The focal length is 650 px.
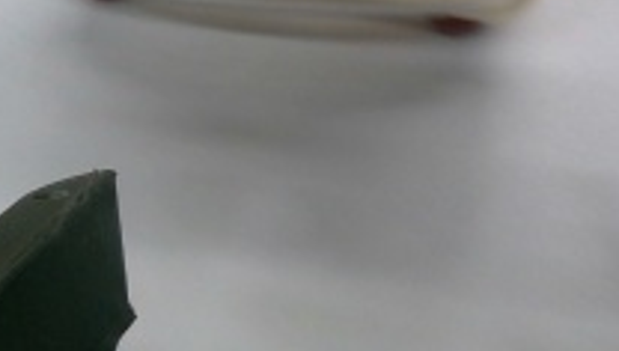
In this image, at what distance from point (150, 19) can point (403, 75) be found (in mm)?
70

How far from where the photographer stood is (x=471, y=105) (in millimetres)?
150

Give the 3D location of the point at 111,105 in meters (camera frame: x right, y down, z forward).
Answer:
(-0.048, -0.017, 0.161)

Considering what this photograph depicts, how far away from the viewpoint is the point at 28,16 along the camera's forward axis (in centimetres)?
18.0

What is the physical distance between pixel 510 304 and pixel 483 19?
74mm

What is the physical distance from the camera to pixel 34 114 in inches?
6.39

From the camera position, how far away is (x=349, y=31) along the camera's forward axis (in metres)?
0.166

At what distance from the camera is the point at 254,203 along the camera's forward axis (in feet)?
0.468

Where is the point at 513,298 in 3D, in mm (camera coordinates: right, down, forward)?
(40, 24, 126)

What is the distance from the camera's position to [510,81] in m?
0.153

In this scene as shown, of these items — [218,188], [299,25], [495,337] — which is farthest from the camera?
[299,25]

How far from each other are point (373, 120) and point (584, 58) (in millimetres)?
55

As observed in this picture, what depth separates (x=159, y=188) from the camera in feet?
0.483

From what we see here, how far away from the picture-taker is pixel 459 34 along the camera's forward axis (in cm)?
16.2

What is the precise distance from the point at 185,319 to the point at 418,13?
0.095 m

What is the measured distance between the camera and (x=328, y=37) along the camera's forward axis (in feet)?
0.544

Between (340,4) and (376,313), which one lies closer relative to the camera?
(376,313)

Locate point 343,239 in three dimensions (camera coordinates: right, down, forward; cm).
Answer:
(0.7, 1.3, 13.6)

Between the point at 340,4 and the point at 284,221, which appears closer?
the point at 284,221

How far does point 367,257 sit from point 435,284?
1.5cm

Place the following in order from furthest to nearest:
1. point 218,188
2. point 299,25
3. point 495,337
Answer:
point 299,25
point 218,188
point 495,337

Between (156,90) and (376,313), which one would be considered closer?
(376,313)

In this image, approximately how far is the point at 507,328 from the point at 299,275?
1.67 inches
